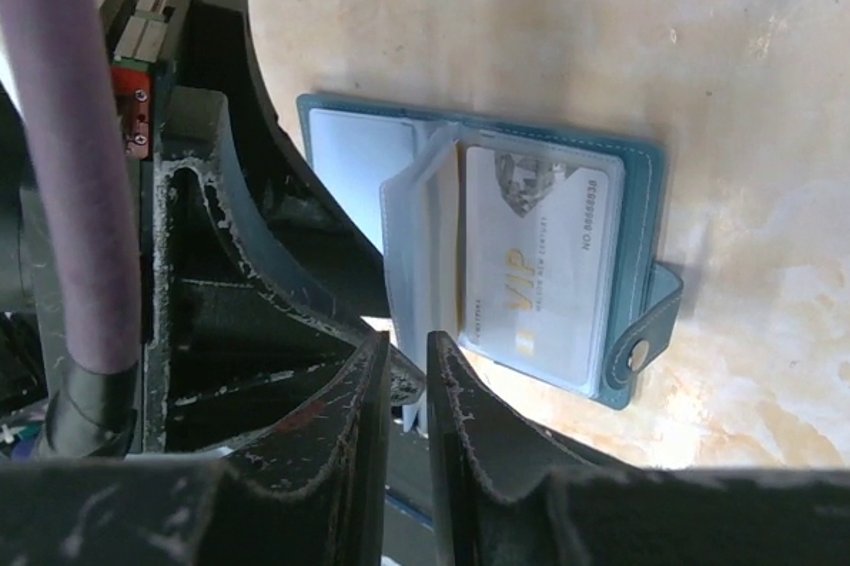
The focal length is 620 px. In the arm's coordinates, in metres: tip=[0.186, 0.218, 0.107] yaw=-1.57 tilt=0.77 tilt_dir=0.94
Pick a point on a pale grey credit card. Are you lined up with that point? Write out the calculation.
Pale grey credit card: pixel (536, 287)
Where the gripper would land if it went straight down: (567, 229)
Offset right in the picture: about -0.010 m
Offset up in the picture: about -0.026 m
Picture right, in the arm's axes = (cos(yaw), sin(yaw)) = (cos(-1.57), sin(-1.57)) = (0.001, -1.000)
Picture up, in the arm's axes = (-sin(yaw), cos(yaw)) = (1.000, 0.001)
Move = offset right * picture right + offset up * picture up = -0.010 * (0.001, -1.000) + (-0.026) * (1.000, 0.001) = (-0.026, 0.010) m
Target = tip + move = (0.186, 0.218) + (-0.026, 0.010) = (0.160, 0.228) m
Length of the move = sqrt((-0.026)^2 + 0.010^2) = 0.028 m
Lined up (within 0.02 m)? 0.028 >= 0.02, so no
